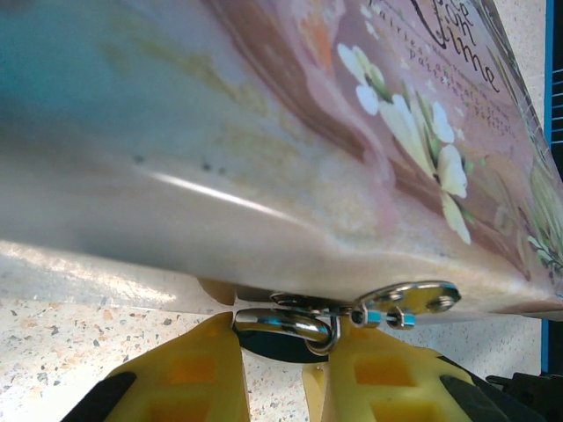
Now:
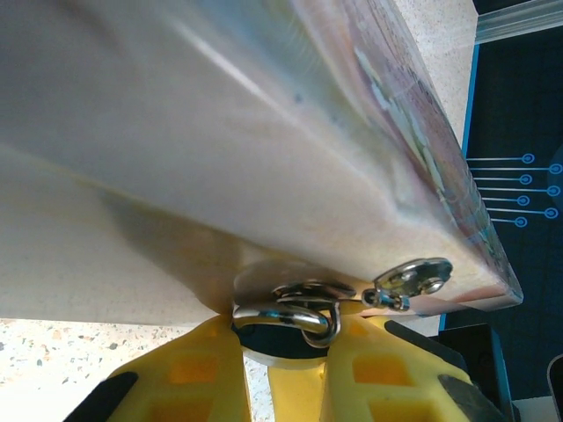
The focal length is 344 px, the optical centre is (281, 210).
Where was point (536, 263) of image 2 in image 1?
out of view
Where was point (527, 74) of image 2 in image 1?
out of view
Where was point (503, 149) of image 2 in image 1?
out of view
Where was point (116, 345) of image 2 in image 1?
[170, 320]
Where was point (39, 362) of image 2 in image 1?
[95, 343]
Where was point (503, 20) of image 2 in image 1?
out of view
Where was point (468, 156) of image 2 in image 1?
[555, 66]
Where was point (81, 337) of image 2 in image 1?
[132, 315]
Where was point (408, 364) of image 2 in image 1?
on the gripper
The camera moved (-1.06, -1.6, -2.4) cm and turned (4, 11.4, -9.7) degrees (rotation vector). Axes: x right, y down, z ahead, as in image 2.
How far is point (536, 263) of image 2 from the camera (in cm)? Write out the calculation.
Match in image 1: out of view, so can't triangulate
Depth by eye ~ 55.6 cm
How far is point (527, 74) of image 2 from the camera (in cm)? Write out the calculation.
Match in image 1: out of view, so can't triangulate
Depth by eye ~ 61.0 cm
